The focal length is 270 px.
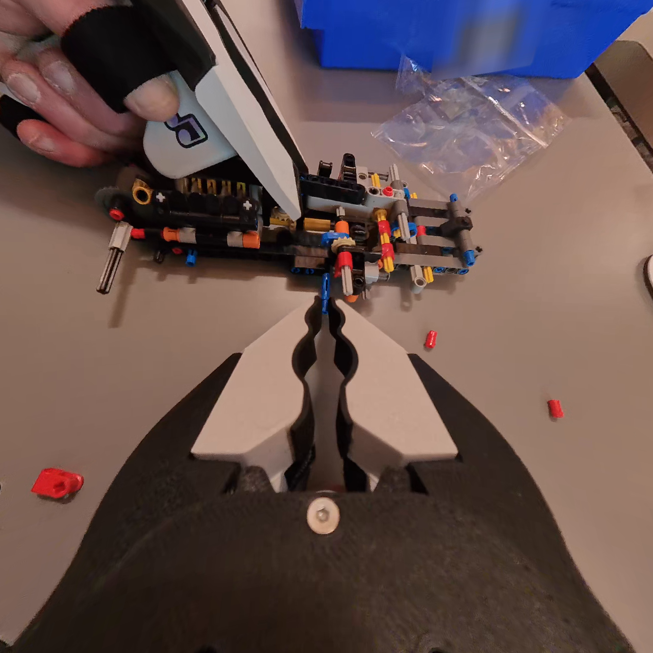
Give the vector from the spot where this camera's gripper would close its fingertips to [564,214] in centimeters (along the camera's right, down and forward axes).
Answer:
(18.8, -7.4, 6.4)

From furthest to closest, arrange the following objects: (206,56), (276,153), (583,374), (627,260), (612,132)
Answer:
(612,132), (627,260), (583,374), (276,153), (206,56)

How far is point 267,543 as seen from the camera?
46 mm

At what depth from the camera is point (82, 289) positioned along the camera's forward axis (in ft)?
0.48

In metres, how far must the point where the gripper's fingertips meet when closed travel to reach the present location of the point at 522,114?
0.24

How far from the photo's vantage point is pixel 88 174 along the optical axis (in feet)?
0.55

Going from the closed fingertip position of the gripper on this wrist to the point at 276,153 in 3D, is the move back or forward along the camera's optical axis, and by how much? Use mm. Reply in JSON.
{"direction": "back", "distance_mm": 24}

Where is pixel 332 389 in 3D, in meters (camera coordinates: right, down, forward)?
(0.003, 0.035, 0.151)

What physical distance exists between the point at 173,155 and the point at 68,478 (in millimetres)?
151

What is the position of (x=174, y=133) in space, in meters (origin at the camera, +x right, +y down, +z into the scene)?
(-0.070, -0.089, 0.126)

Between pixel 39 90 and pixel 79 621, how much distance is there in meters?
0.20

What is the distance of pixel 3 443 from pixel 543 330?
0.976 ft

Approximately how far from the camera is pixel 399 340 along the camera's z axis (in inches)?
6.50

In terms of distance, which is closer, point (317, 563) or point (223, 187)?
point (317, 563)

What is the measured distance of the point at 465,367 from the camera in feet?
0.55

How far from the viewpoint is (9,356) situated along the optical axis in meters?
0.13

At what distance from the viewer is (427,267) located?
163 mm

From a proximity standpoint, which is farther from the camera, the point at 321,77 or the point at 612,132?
the point at 612,132

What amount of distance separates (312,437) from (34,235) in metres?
0.19

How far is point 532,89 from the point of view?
0.779 feet

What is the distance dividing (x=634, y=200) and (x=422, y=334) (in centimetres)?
24.1

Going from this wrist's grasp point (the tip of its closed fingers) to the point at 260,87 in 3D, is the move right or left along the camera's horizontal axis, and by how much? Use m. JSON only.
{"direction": "left", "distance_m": 0.034}

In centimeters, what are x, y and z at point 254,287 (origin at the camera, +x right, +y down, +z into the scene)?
(-4.3, -2.3, 16.2)

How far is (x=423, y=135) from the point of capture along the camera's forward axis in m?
0.22

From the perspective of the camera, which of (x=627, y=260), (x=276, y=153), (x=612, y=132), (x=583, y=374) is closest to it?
(x=276, y=153)

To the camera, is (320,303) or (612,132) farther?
(612,132)

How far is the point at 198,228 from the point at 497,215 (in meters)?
0.21
